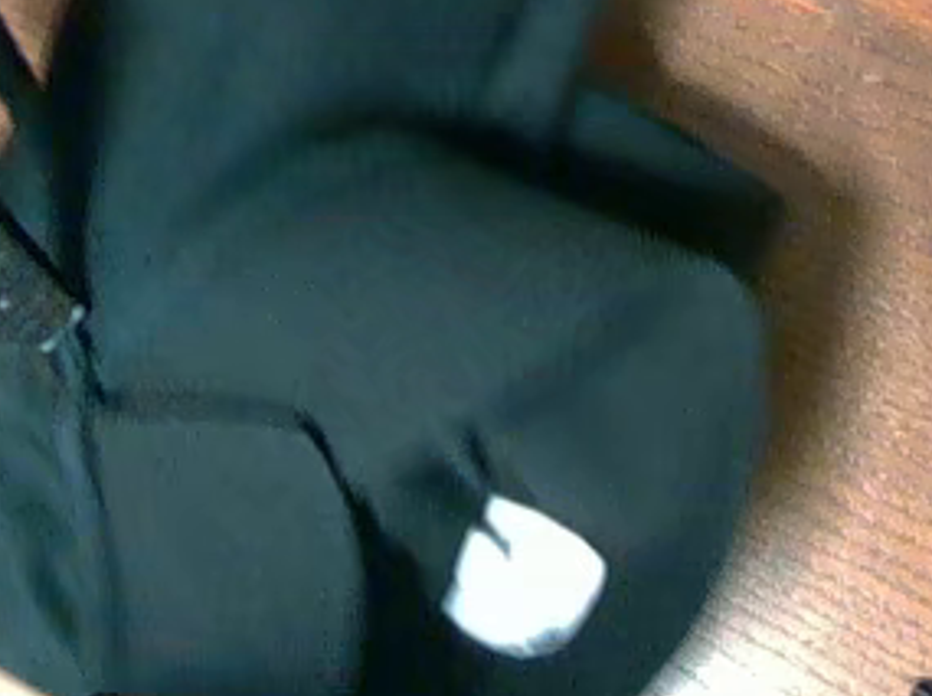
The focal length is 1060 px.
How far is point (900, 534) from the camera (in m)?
0.233
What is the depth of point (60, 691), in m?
0.292
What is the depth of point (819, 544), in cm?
23.8
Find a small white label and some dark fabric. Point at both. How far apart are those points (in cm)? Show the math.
Small white label: pixel (528, 586), depth ≈ 24.1 cm
Dark fabric: pixel (403, 249), depth ≈ 22.9 cm
Difference in the image plane ≈ 7.9 cm
Depth difference = 24.1 - 22.9 = 1.2 cm
Straight-line distance = √(difference in the image plane² + depth difference²) = √(7.9² + 1.2²) = 8.0 cm
